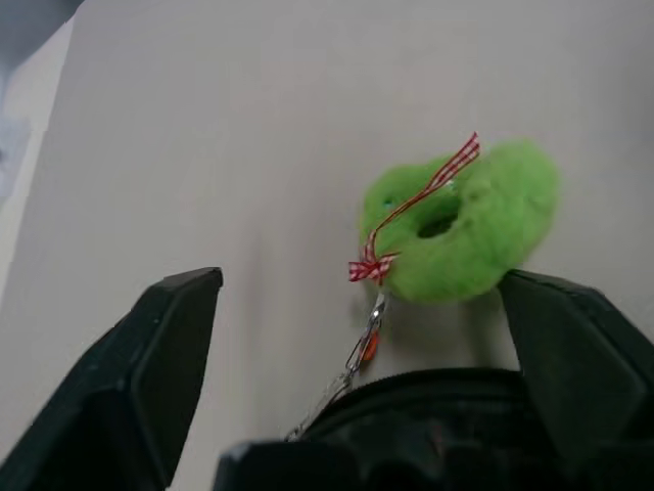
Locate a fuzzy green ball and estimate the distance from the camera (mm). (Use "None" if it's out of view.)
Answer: (465, 226), 105 millimetres
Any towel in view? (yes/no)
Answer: no
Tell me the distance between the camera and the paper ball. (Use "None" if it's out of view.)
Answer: None
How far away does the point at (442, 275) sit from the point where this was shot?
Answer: The depth is 107 millimetres.
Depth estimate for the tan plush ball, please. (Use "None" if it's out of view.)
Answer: None
